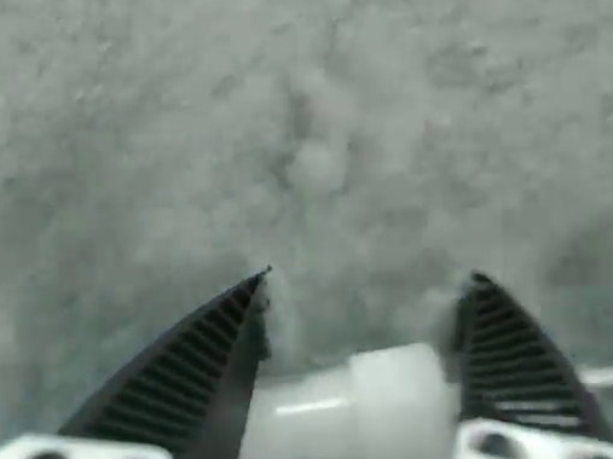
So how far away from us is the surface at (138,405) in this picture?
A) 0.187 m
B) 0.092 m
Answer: B
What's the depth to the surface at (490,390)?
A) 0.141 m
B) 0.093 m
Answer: B
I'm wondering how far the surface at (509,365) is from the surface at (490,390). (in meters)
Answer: 0.008 m
